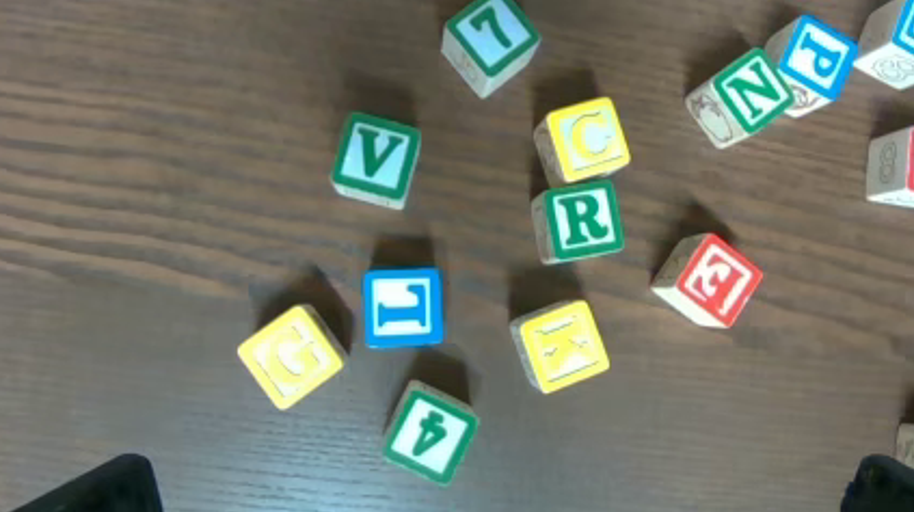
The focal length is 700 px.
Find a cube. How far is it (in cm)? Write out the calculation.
Position in the image: (290, 355)
Opposite edges: (257, 382), (326, 330)
Span in the image = √((326 − 257)² + (382 − 330)²) = 86 px
True span ≈ 3.3 cm
Depth = focal length × true span / span in the image = 700 × 3.3 / 86 = 26.9 cm
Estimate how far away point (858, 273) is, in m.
0.336
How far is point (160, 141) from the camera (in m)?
0.300
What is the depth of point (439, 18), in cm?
31.9
